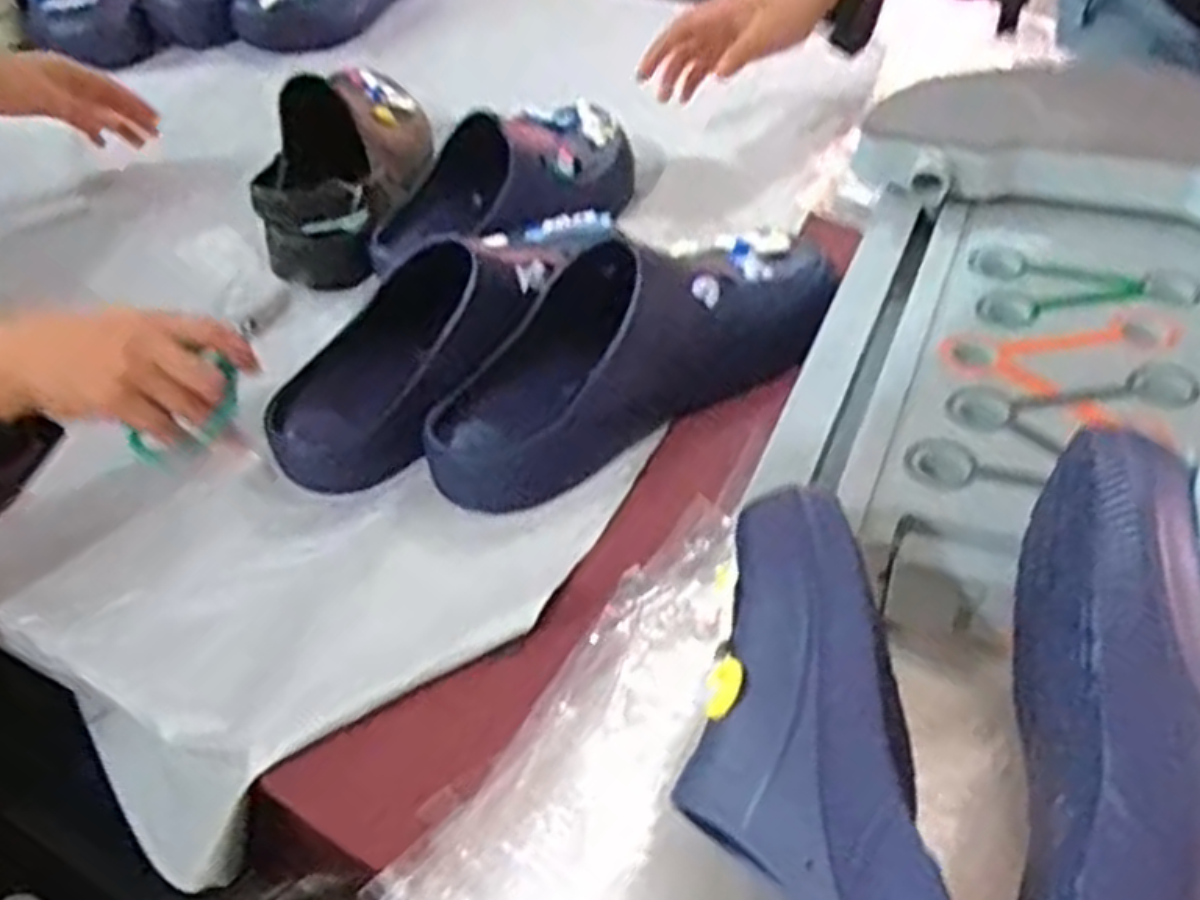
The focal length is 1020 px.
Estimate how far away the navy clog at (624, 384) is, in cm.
68.2
